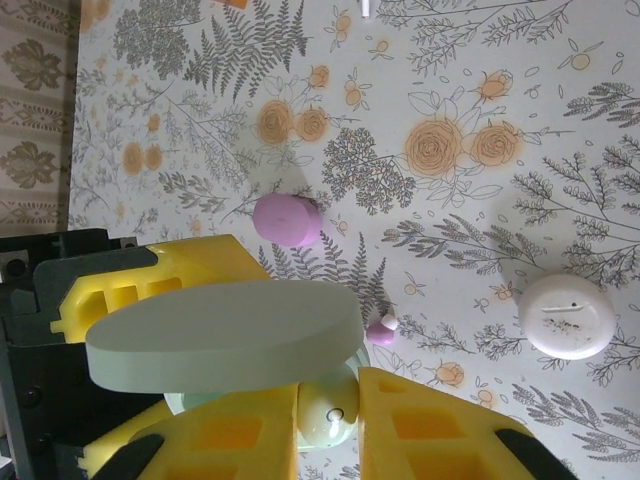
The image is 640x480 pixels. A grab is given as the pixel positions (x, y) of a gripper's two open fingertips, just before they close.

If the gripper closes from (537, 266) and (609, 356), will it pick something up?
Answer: Yes

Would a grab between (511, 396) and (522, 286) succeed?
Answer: No

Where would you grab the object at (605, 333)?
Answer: [[500, 309], [637, 318]]

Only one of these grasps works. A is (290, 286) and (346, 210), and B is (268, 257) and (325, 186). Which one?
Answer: B

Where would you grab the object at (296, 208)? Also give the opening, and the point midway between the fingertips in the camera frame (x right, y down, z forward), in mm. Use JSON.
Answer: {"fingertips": [[287, 255], [298, 183]], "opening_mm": 63, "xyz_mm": [-26, -17, 336]}

